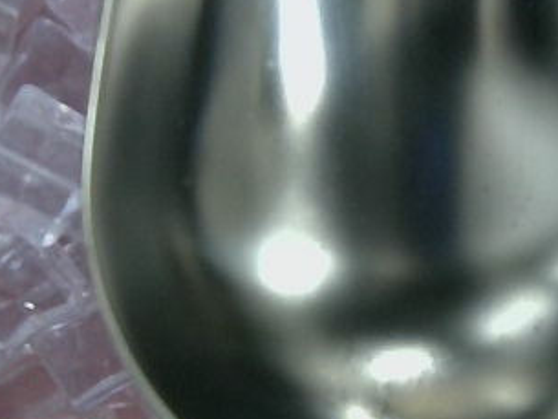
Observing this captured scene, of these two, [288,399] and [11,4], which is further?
[11,4]

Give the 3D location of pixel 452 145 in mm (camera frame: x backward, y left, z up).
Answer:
(-137, -28, 11)

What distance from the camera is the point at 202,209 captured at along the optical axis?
13.4 cm

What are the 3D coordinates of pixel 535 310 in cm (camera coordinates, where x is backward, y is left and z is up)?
(-13.2, -4.1, -1.6)

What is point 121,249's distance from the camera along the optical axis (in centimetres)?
12.8

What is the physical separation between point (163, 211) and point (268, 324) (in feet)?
0.078

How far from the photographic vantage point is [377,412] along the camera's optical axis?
12.7cm

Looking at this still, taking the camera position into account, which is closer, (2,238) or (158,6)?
(158,6)

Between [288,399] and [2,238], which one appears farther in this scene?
[2,238]

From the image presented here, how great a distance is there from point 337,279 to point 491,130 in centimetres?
3.5

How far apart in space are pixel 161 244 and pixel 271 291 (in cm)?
1.8

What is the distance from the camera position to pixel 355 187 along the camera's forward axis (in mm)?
137

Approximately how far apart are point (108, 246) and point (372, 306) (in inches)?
1.63

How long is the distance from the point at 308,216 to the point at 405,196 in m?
0.016

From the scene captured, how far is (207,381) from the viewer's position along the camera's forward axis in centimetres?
12.5

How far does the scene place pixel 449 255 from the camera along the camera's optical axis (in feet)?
0.444

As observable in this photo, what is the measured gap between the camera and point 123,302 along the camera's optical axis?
0.125 metres

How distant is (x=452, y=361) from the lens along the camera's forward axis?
13.0cm

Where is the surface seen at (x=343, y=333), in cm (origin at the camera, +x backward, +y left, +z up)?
(-13.2, -1.0, -2.0)

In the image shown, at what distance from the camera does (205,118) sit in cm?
13.6

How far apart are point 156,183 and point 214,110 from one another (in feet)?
0.050
